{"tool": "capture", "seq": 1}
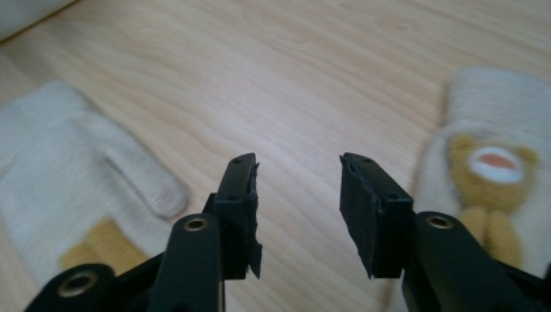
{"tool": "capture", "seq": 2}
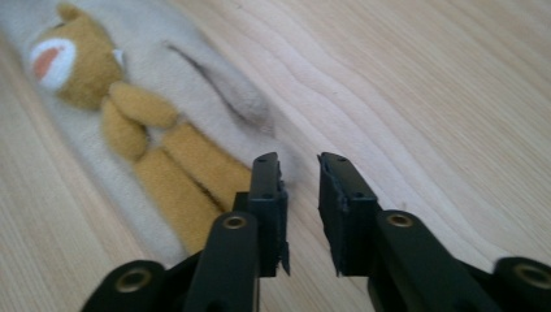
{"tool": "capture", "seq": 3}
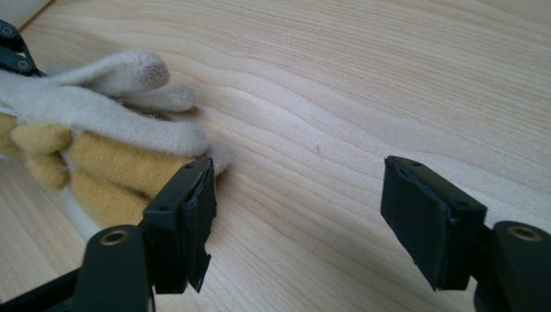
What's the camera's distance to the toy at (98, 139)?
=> 144 millimeters
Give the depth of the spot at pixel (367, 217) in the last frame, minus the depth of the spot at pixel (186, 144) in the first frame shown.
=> -68 millimeters
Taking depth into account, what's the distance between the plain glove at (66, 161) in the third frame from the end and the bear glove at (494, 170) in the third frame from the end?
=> 249 millimeters
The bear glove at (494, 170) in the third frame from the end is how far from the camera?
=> 154 millimeters
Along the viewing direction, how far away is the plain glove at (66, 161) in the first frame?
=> 173 millimeters
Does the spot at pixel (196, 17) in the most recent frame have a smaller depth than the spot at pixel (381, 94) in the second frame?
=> no
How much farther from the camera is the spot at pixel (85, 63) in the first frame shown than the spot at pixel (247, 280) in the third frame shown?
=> 118 millimeters
